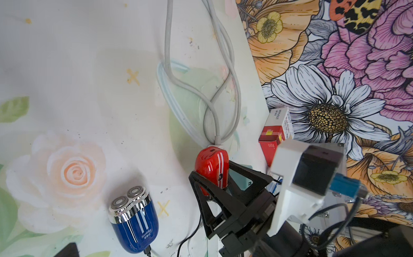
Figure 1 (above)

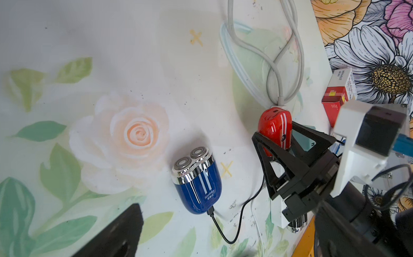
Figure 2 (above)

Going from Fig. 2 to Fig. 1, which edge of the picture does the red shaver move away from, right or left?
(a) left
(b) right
(b) right
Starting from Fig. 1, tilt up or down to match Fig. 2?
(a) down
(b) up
(a) down
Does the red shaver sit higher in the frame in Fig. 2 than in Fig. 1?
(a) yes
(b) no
(a) yes
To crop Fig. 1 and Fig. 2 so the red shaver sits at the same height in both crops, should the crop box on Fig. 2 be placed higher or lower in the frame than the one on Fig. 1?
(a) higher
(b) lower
(a) higher
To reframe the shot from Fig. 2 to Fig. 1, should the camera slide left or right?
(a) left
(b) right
(b) right
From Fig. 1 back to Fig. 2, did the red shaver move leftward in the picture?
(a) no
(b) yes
(a) no
